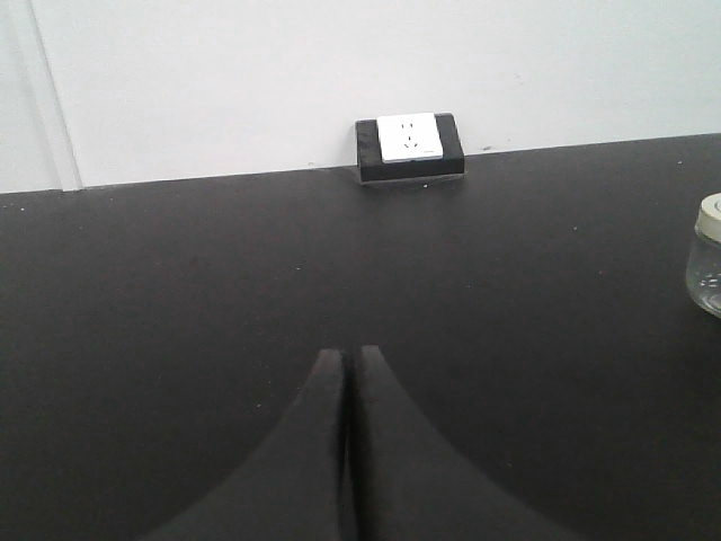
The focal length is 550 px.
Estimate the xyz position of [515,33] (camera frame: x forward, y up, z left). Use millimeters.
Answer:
(793, 297, -236)

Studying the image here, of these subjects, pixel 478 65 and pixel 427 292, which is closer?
pixel 427 292

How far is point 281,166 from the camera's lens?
0.86 metres

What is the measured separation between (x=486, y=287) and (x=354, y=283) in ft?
0.39

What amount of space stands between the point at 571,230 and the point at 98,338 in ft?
1.53

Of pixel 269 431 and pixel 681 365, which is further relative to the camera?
pixel 681 365

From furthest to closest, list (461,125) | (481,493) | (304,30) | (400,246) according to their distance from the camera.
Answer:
1. (461,125)
2. (304,30)
3. (400,246)
4. (481,493)

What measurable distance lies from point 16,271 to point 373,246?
1.216 feet

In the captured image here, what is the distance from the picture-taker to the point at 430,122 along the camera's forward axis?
81.4 cm

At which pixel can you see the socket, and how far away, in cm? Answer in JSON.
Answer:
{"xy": [410, 144], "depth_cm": 78.8}

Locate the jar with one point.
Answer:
(709, 254)

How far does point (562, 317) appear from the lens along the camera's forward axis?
17.34 inches

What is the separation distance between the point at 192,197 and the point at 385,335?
43.3 centimetres

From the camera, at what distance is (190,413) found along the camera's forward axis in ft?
1.21

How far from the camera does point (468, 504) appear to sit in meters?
0.06

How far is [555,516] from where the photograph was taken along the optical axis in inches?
11.15

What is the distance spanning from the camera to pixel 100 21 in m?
0.75

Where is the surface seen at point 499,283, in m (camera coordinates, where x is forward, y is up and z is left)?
(0.496, -0.036, -0.134)

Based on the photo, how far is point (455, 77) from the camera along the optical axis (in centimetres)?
81.7
